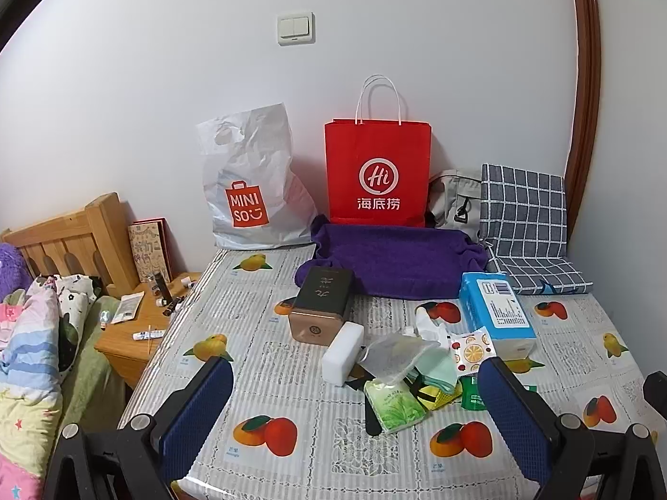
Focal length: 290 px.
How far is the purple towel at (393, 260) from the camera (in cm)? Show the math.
Physical size ≈ 33.8 cm
Edge pixels: (315, 252), (481, 270)
Size in the image = √((481 − 315)² + (270 − 252)²) = 167 px
Depth = focal length × physical size / size in the image = 290 × 33.8 / 167 = 58.7 cm
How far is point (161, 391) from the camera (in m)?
0.345
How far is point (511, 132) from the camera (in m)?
0.648
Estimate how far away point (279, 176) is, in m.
0.539
